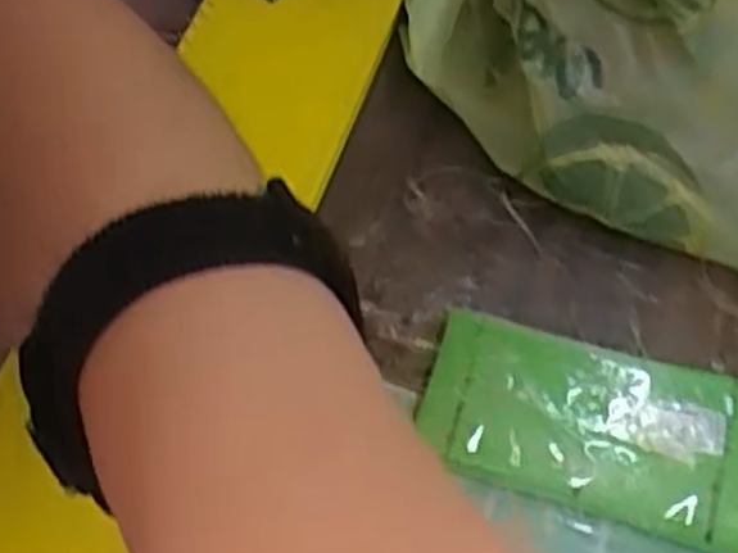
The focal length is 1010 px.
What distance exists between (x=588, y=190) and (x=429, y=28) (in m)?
0.099

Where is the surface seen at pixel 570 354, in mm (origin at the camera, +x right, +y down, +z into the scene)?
(68, 27, 362)

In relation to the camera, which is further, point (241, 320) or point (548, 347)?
point (548, 347)

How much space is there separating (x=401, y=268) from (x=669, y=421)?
11.0cm

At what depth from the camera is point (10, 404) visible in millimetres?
342

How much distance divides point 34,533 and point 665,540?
0.683 ft

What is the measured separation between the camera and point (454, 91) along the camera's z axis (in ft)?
1.353

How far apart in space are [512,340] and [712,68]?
11.3 centimetres

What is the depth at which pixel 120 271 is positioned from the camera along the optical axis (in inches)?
7.78

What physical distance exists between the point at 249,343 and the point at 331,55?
1.049ft

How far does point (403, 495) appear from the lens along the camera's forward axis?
0.577ft

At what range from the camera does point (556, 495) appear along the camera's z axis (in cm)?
35.0

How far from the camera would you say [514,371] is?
0.361 meters

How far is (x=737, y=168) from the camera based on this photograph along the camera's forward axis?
37.2 centimetres

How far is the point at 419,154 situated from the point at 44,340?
0.783 feet

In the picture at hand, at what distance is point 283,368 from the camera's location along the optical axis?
0.618 feet

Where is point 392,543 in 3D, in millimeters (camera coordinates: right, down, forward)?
(3, 45, 171)

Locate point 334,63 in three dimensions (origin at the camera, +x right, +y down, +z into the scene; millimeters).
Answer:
(-18, -103, 487)

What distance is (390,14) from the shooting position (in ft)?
1.515
